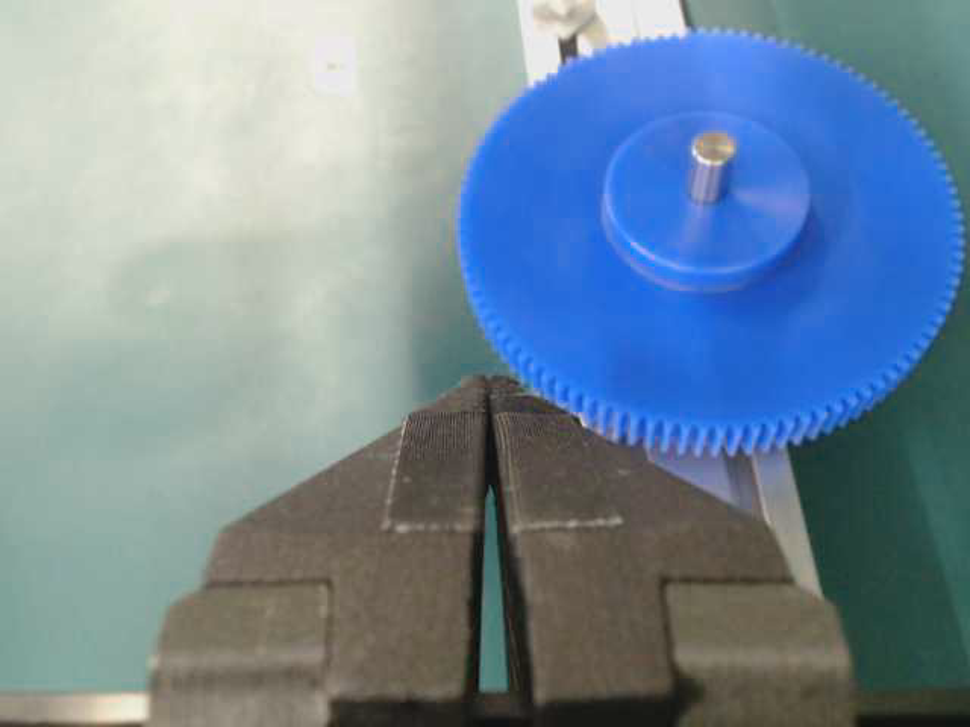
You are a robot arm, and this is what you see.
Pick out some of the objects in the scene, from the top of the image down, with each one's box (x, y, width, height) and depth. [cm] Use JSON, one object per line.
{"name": "metal rail", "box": [517, 0, 304, 595], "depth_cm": 27.8}
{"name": "blue plastic gear", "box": [458, 32, 506, 422], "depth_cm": 27.2}

